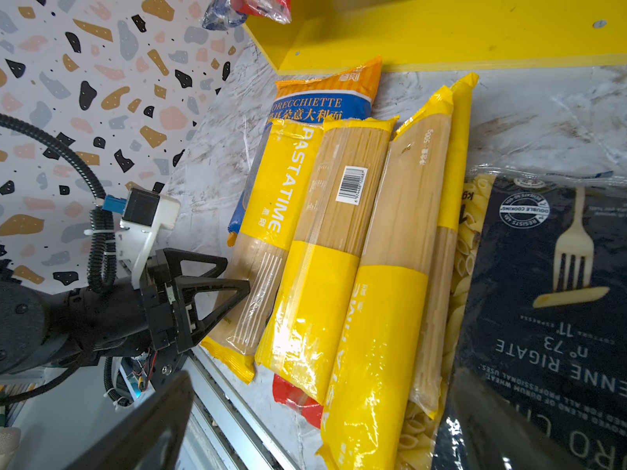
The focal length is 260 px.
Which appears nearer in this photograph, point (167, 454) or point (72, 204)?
point (167, 454)

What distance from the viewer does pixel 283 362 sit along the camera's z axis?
0.251 metres

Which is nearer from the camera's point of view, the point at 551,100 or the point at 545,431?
the point at 545,431

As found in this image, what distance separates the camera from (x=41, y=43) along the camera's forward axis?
0.483 metres

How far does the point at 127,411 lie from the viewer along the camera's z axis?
41.5 centimetres

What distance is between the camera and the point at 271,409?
29.6cm

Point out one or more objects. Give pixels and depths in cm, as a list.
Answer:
- Barilla PENNE RIGATE bag (562, 284): 16.2 cm

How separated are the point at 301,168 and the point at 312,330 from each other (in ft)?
0.582

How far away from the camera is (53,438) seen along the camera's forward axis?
490mm

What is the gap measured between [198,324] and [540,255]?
0.975ft

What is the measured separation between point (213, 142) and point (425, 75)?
1.413 feet

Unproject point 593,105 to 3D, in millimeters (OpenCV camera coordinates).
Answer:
(260, -113, 233)

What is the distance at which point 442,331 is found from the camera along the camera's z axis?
0.190m

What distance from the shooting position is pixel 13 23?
1.493 ft

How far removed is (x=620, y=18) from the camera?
0.234 m

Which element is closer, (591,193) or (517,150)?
(591,193)

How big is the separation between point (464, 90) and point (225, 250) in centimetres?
37.1

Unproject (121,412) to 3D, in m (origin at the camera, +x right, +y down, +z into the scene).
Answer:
(-0.296, 0.256, 0.420)
